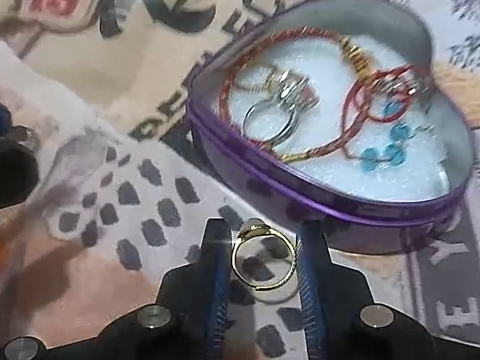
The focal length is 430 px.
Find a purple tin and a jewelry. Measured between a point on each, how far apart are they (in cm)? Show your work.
Purple tin: at (357, 226), depth ≈ 12.9 cm
Jewelry: at (256, 229), depth ≈ 14.4 cm
Gap across the image ≈ 3.2 cm
Depth gap = 14.4 - 12.9 = 1.5 cm
Straight-line distance = √(gap across the image² + depth gap²) = √(3.2² + 1.5²) = 3.5 cm
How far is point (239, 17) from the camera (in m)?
0.227
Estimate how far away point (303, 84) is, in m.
0.161
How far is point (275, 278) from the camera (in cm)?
13.7
